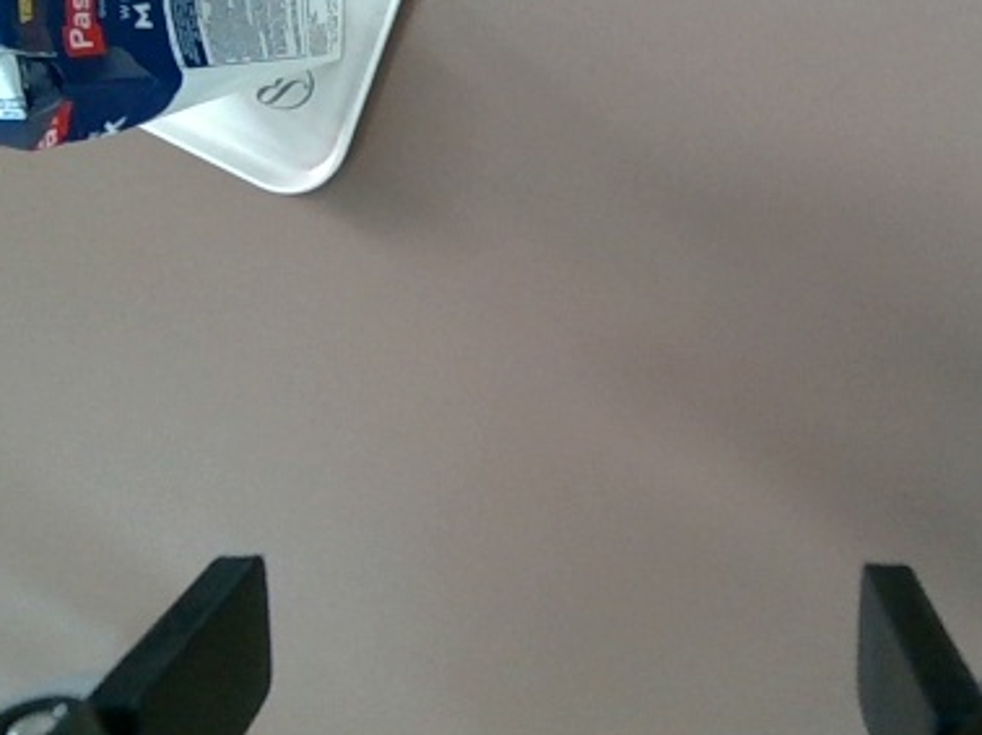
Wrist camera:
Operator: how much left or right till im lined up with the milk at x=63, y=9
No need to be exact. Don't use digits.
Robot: left by seventeen centimetres
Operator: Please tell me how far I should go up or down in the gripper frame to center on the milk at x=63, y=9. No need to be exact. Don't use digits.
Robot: up by eleven centimetres
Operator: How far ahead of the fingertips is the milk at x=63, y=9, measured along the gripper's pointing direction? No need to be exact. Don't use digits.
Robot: seventeen centimetres
